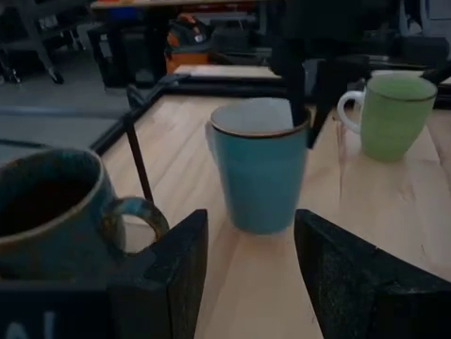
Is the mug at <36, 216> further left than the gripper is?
Yes

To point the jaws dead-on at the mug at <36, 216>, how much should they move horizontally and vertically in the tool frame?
17.0cm to the left; 6.4cm down

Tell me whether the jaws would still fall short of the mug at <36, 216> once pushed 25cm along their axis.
No

